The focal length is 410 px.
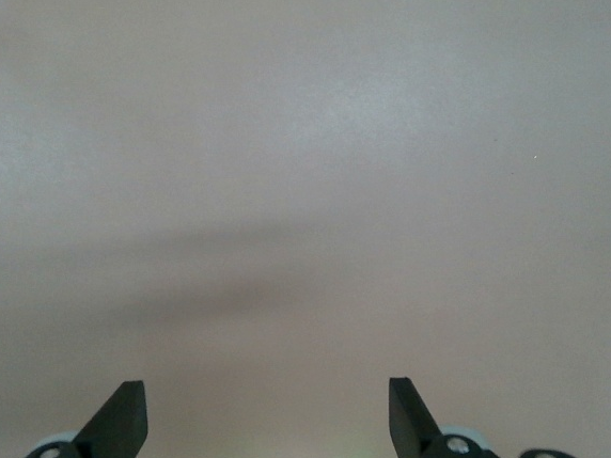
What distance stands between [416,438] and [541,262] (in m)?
0.633

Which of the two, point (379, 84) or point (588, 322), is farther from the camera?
point (588, 322)

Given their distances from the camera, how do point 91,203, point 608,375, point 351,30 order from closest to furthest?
1. point 351,30
2. point 91,203
3. point 608,375

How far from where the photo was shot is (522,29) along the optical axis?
59.2 centimetres

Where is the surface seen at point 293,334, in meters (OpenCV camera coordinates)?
(-0.020, 0.172, 0.671)

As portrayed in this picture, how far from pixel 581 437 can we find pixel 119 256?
32.64 inches

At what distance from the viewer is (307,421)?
2.294ft

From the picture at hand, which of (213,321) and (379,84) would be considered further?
(213,321)

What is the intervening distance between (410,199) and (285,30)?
0.307 metres

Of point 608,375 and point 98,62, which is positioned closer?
point 98,62

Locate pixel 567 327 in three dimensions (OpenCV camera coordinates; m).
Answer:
(0.423, 0.159, 0.670)

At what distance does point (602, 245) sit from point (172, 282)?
67.7cm

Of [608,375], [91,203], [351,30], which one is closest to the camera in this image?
[351,30]

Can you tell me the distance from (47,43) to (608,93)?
2.685 feet

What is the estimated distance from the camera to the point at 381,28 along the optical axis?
1.940 ft

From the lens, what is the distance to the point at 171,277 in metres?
0.654

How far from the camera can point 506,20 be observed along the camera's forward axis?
0.590 metres

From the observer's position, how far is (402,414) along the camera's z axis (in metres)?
0.130

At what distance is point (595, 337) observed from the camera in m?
0.673

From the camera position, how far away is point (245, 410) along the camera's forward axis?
69.5 cm

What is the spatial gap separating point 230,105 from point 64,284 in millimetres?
393

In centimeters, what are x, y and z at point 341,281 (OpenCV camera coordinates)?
(5.6, 8.3, 65.6)

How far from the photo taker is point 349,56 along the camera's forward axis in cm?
59.8
